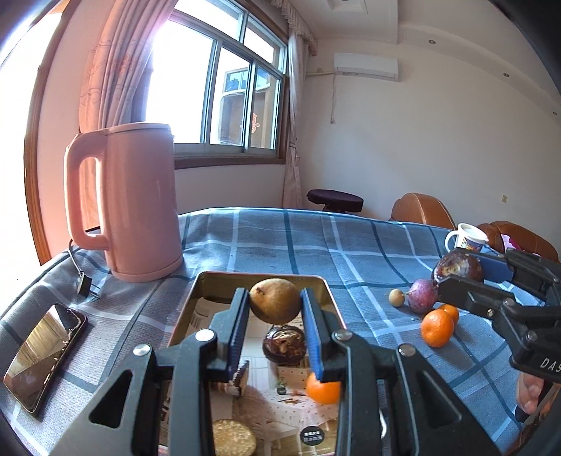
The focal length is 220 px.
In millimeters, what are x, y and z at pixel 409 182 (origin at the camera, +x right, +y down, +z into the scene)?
(1565, -674, 2074)

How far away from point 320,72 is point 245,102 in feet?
4.255

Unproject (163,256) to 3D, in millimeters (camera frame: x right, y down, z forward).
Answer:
(-169, 24, 295)

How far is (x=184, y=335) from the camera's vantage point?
0.180 meters

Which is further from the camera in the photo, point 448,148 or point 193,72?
point 448,148

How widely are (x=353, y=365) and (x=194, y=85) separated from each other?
5.164 feet

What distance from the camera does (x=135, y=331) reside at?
17.7 cm

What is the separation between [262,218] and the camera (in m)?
0.435

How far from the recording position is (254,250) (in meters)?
0.383

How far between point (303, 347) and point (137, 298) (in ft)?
0.713

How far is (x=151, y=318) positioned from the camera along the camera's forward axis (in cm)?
20.2

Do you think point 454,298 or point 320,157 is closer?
point 454,298

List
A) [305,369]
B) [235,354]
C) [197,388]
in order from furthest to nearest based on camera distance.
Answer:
[305,369], [235,354], [197,388]

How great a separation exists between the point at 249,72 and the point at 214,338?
6.852ft

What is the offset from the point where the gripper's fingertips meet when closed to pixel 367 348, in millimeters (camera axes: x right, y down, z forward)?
(35, 6, -63)

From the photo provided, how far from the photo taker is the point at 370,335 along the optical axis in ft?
0.715

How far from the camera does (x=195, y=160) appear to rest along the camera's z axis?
120.7cm

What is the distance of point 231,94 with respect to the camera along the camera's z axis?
56.55 inches

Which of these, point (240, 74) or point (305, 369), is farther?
point (240, 74)

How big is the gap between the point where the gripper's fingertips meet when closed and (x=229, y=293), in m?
0.140

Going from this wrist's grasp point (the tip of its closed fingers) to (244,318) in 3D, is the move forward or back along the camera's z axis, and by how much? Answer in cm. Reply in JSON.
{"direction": "back", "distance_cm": 3.0}

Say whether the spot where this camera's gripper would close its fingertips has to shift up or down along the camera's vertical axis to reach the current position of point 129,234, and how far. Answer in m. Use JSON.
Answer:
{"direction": "up", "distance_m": 0.043}

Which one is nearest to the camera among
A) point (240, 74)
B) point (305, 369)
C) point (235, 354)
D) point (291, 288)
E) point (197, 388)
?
point (197, 388)

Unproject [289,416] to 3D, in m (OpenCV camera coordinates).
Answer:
(0.012, 0.140, 0.128)

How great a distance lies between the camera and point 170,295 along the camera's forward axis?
0.821 ft

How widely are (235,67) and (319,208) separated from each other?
1755 mm

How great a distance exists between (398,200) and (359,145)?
0.858 metres
